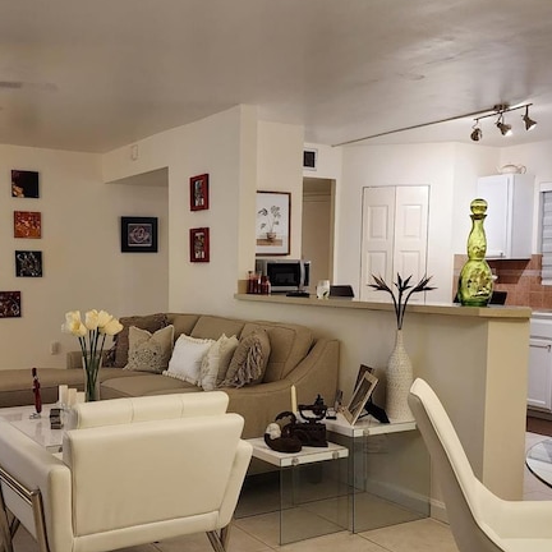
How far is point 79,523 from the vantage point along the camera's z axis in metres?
2.34

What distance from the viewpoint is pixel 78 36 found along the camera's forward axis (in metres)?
3.76

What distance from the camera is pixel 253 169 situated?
5.45 meters

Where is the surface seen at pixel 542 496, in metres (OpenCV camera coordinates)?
(1.52, 1.26, 4.06)

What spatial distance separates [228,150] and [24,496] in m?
3.56

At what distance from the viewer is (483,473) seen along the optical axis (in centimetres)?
350

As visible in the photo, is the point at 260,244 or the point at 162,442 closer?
the point at 162,442

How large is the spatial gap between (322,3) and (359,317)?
1782 mm

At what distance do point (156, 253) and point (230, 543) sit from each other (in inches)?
197

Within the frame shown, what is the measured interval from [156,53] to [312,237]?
18.5ft

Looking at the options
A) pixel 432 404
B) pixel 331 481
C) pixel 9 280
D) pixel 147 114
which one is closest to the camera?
pixel 432 404

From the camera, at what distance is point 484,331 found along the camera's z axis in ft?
11.4

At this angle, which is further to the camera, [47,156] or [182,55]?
[47,156]

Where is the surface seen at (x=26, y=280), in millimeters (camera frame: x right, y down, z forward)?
(-2555, 45, 7110)

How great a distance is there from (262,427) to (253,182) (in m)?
2.16

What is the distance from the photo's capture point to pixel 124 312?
25.3 ft

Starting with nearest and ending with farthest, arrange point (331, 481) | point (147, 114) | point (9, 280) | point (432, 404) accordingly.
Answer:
1. point (432, 404)
2. point (331, 481)
3. point (147, 114)
4. point (9, 280)

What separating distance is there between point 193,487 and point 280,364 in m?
1.81

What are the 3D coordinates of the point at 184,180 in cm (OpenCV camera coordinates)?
(-79, -81, 610)

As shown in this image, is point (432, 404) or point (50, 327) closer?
point (432, 404)

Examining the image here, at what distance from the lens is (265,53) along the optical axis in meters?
4.08

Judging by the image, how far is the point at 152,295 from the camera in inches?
312

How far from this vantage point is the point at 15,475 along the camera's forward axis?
260 centimetres
